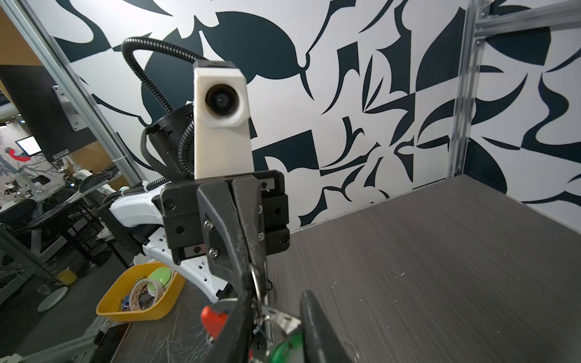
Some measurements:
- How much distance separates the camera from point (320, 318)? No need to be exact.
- I'd say 7 centimetres.
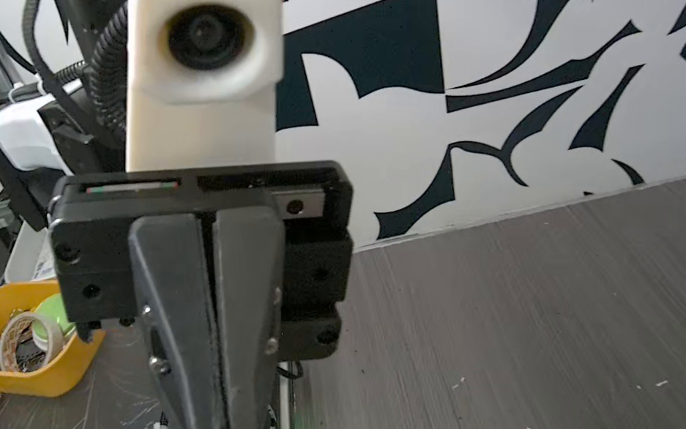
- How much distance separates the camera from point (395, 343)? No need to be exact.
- I'd say 60 centimetres.
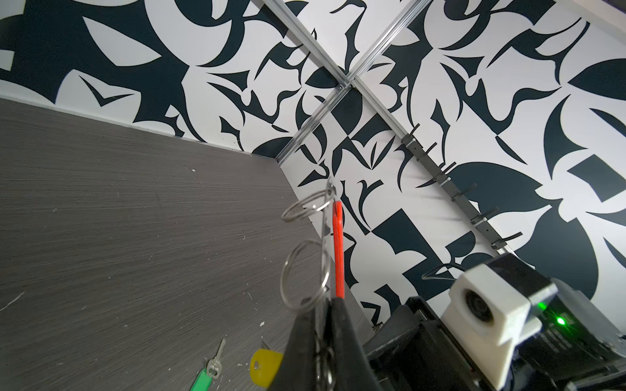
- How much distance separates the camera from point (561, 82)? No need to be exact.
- I'd say 57 centimetres.
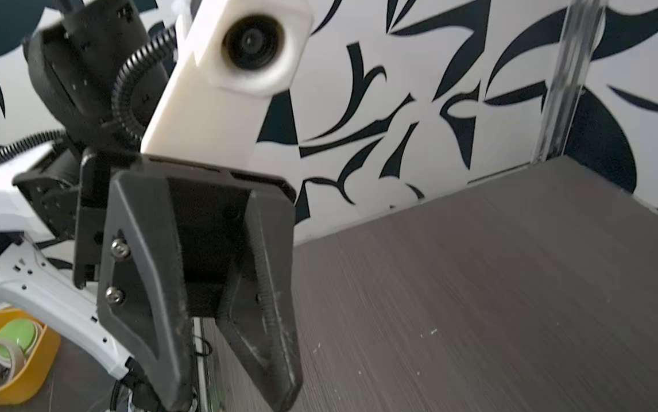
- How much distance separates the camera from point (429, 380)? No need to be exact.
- I'd say 54 centimetres.
